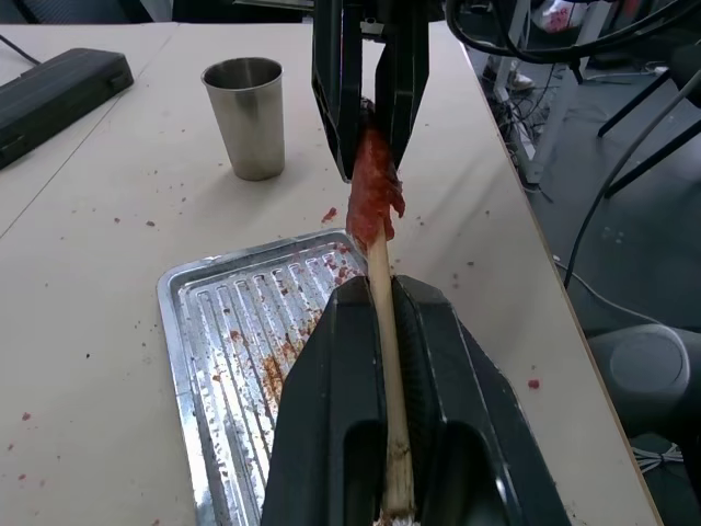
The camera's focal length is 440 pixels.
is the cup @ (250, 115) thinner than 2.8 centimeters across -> no
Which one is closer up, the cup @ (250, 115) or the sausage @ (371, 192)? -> The sausage, I think.
